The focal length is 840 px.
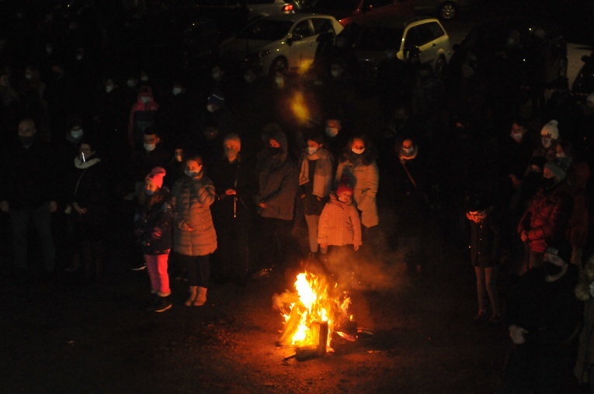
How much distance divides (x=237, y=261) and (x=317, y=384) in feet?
10.3

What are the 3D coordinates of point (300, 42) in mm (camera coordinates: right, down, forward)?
(95, -3782, 20453)

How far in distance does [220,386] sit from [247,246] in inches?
121

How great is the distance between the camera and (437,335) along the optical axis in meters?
9.50

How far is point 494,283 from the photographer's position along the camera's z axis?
965 centimetres

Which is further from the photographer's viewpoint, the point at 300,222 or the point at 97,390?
the point at 300,222

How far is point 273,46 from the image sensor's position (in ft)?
65.5

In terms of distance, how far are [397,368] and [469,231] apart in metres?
3.56

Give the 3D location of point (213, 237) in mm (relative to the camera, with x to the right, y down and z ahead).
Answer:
(-1040, 510, 10484)

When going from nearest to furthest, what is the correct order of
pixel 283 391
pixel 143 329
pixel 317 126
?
1. pixel 283 391
2. pixel 143 329
3. pixel 317 126

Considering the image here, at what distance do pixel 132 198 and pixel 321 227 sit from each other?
11.4 ft

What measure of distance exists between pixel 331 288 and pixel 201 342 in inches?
63.4

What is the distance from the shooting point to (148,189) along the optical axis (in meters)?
10.2

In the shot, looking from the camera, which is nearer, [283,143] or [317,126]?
[283,143]

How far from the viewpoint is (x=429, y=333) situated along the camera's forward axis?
9.55 meters

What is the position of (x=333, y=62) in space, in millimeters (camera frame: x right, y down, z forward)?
(673, -2485, 15453)

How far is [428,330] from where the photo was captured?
9.66 metres

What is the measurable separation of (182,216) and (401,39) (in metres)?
10.3

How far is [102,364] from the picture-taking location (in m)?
8.81

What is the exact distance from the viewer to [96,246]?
1120 cm

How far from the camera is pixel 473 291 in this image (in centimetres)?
1071

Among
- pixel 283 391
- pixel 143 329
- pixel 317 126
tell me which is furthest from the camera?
pixel 317 126
